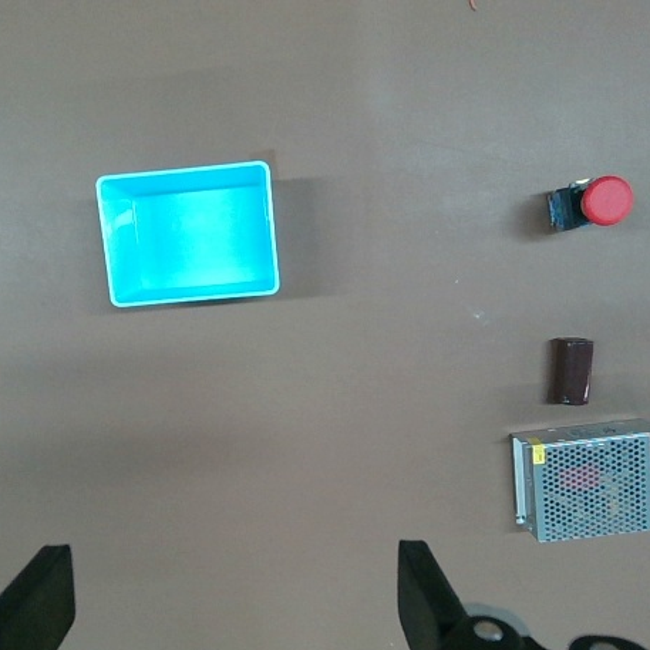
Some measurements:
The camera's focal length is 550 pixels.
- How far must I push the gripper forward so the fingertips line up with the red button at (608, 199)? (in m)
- ~0.29 m.
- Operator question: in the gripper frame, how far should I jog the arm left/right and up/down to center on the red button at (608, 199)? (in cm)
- 28 cm to the right / 16 cm up.
